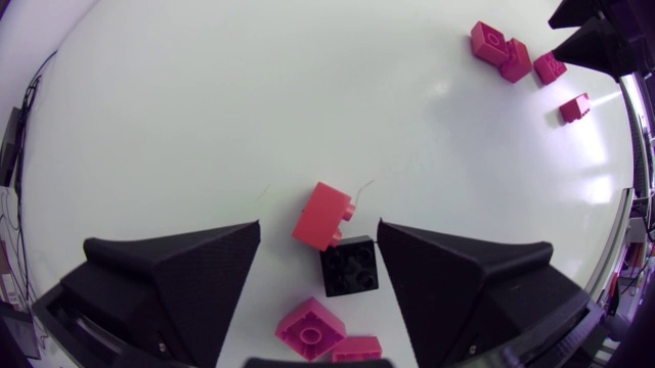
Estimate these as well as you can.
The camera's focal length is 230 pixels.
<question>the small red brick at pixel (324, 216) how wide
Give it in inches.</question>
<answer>0.8 in</answer>
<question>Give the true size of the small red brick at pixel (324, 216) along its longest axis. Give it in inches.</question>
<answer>1.3 in</answer>
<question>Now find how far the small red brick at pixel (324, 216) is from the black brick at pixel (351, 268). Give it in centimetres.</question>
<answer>3.6 cm</answer>
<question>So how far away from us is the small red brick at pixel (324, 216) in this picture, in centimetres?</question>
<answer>11.5 cm</answer>
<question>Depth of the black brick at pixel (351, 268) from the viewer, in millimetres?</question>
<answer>120 mm</answer>
